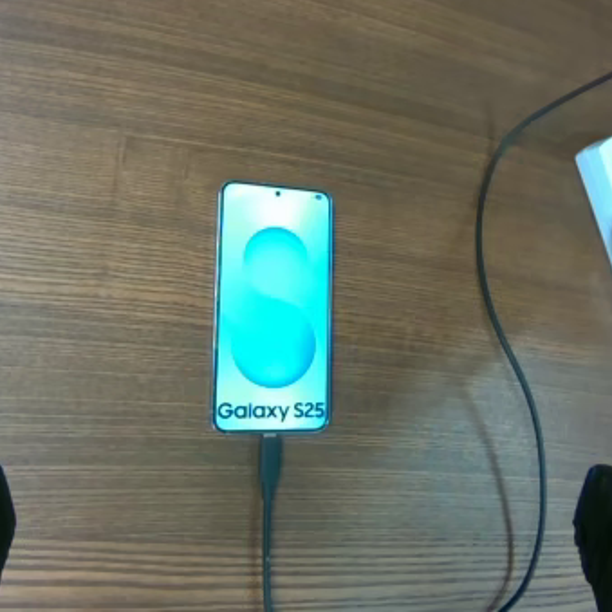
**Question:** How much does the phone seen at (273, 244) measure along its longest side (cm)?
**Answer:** 14.5

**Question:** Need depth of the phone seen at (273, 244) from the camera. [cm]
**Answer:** 34.9

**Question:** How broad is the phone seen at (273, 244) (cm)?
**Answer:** 6.9

